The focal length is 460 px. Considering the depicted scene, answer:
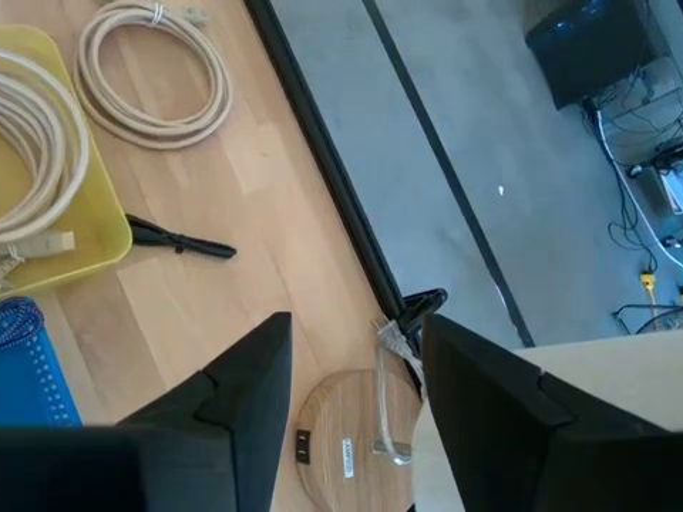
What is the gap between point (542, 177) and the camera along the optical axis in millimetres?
2325

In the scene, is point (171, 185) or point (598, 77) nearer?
point (171, 185)

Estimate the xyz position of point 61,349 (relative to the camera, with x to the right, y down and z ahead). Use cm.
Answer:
(-21.6, 7.2, 34.4)

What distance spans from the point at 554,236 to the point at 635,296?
691mm

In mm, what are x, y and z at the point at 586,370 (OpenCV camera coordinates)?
(125, 58, 241)

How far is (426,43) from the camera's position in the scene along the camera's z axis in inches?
81.70

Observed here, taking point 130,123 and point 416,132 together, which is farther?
point 416,132

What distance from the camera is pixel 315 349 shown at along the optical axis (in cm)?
46.5

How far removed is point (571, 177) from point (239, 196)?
2425mm

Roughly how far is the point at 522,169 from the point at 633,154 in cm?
113.2

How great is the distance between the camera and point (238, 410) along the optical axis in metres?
0.062

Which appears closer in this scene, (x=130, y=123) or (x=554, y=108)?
(x=130, y=123)

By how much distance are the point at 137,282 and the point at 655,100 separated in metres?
2.955

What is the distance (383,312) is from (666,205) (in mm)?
3083

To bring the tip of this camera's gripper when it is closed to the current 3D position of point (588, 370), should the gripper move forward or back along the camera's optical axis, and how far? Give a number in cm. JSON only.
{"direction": "forward", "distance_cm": 13.1}

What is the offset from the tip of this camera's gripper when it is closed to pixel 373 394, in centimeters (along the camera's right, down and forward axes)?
(2.6, 11.6, 34.0)

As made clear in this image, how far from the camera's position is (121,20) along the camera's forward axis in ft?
1.360

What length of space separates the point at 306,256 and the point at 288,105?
174 millimetres

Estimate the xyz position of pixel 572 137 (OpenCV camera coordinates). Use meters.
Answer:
(1.262, -0.651, 2.580)

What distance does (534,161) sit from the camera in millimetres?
2321

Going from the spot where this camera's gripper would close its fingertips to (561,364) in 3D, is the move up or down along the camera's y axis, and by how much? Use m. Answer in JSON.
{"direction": "down", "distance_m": 0.042}

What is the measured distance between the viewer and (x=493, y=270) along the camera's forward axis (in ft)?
6.413

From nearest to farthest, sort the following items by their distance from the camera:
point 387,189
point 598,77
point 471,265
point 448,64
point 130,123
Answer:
1. point 130,123
2. point 387,189
3. point 471,265
4. point 448,64
5. point 598,77

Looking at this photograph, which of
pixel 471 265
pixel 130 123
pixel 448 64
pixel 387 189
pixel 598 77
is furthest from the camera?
pixel 598 77

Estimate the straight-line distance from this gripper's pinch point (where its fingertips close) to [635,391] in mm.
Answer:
164

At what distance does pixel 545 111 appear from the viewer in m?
2.486

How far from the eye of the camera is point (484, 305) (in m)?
1.880
